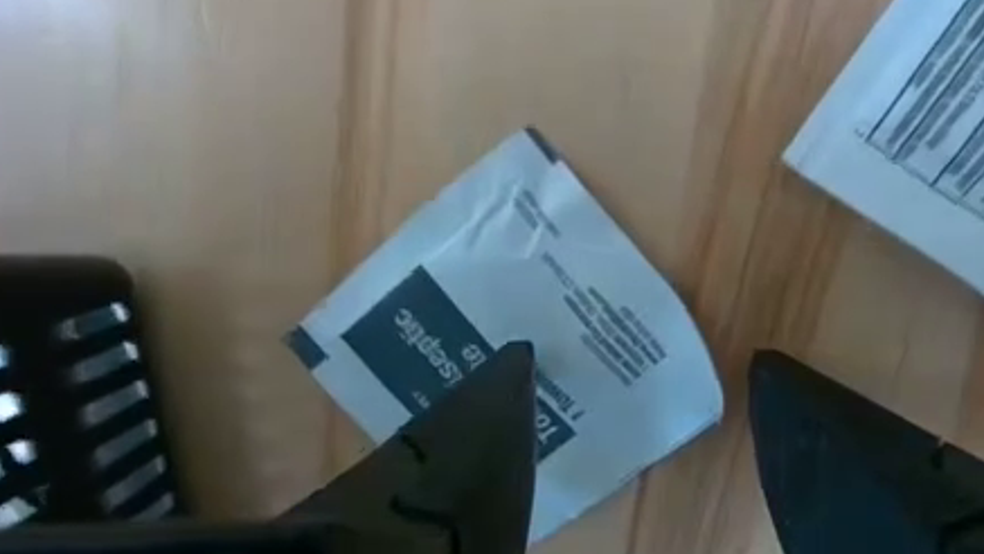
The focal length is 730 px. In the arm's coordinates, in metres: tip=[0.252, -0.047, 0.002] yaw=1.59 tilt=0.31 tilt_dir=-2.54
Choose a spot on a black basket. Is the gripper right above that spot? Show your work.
Black basket: at (10, 422)
Spot straight below the gripper: (653, 374)
Offset right in the image ≈ -0.085 m
Offset up in the image ≈ -0.002 m
Image right, in the arm's axes = (cos(yaw), sin(yaw)) = (cos(1.59), sin(1.59)) = (-0.019, 1.000)
Image up, in the arm's axes = (-sin(yaw), cos(yaw)) = (-1.000, -0.019)
Move = offset right · image right + offset up · image up = -0.085 · (-0.019, 1.000) + (-0.002) · (-1.000, -0.019) = (0.004, -0.085) m
New position = tip + move = (0.252, -0.047) + (0.004, -0.085) = (0.256, -0.132) m
Distance to move = √(0.004² + (-0.085)²) = 0.085 m
Lined up (within 0.02 m)? 0.085 ≥ 0.02, so no
